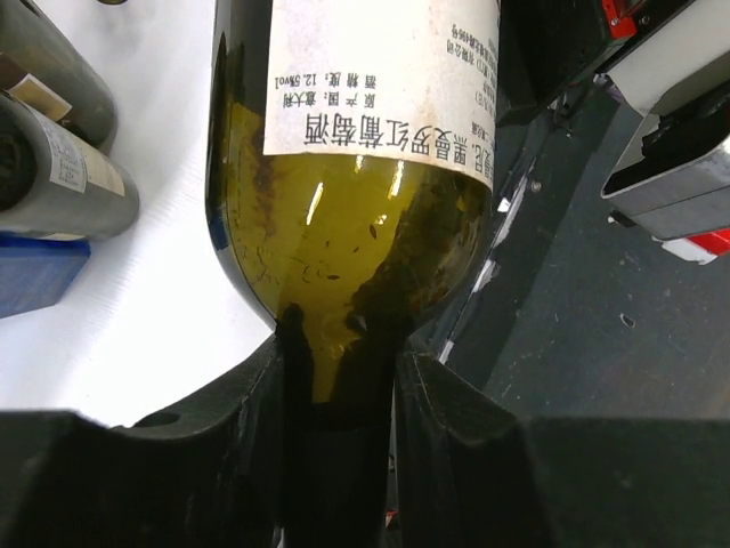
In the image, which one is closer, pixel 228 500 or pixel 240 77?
pixel 228 500

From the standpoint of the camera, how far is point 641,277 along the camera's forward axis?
1.727 ft

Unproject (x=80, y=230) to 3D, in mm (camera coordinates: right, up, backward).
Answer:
(-199, 34, -306)

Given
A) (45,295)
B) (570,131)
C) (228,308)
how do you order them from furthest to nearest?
(570,131) > (228,308) > (45,295)

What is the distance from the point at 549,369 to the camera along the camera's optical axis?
1.654 feet

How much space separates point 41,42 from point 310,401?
0.905 feet

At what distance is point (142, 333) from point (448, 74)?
1.277ft

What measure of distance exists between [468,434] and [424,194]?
5.5cm

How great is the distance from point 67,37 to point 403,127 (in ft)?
1.381

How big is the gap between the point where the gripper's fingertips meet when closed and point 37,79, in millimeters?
254

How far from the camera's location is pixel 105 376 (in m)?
0.398

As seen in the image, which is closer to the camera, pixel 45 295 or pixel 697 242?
pixel 697 242

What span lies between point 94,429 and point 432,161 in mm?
81

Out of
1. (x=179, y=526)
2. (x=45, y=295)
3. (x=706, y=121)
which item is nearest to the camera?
(x=179, y=526)

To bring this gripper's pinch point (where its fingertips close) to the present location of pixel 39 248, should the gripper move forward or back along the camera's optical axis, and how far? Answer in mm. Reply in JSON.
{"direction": "forward", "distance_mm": 147}

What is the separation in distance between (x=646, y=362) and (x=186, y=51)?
1.968 ft

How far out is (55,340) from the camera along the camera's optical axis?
0.386m

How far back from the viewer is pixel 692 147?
0.120m

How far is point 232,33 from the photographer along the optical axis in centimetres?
10.4

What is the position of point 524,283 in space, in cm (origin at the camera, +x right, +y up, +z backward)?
(17.2, -0.5, -49.1)

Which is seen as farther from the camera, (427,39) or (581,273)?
(581,273)

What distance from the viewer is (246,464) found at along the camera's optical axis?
0.251ft

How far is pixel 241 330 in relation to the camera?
42.4 cm

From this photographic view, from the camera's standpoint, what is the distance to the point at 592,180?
0.503 m

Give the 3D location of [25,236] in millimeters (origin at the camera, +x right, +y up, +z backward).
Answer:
(-206, 26, -265)

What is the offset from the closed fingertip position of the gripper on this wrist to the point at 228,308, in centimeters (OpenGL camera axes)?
(-12.5, -0.9, -27.1)

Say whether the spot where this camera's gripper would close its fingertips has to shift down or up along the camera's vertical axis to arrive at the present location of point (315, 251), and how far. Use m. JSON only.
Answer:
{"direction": "up", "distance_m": 0.025}
